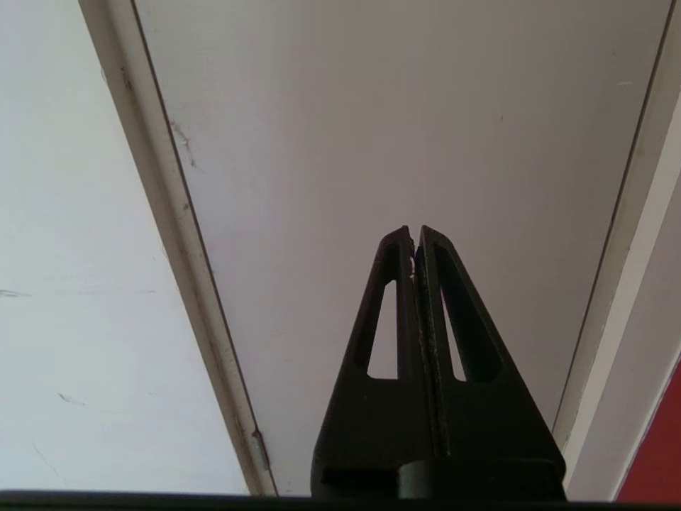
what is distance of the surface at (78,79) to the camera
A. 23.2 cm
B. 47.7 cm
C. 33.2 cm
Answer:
B.
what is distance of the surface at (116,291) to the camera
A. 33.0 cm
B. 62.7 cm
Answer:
B.
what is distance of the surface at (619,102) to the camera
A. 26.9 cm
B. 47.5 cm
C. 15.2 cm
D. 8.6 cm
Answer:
B.
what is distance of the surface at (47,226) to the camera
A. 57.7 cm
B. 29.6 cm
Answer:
A.
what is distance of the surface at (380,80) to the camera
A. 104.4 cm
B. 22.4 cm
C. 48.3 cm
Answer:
C.
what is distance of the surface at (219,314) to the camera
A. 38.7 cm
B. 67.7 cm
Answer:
B.
